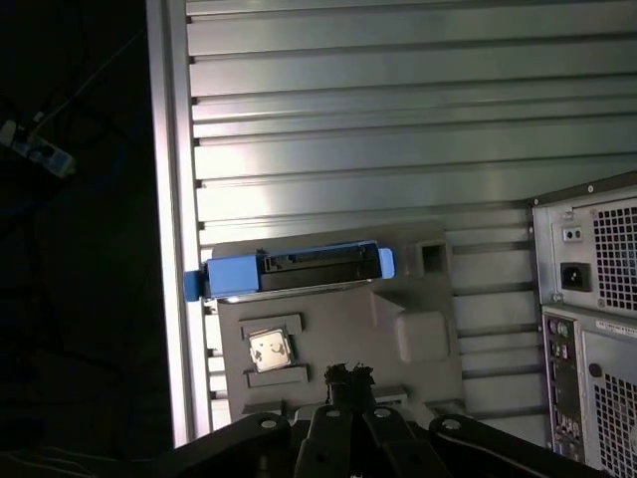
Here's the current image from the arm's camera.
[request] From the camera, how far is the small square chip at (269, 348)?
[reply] 34.6 centimeters
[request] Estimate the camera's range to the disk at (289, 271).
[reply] 21.5 centimeters
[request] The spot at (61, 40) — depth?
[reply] 116.4 centimeters
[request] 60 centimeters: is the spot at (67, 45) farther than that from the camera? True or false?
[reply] True
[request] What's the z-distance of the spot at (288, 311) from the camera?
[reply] 35.9 centimeters
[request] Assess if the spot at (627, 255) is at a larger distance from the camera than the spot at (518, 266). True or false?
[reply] False
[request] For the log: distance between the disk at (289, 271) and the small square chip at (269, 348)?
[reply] 15.4 centimeters
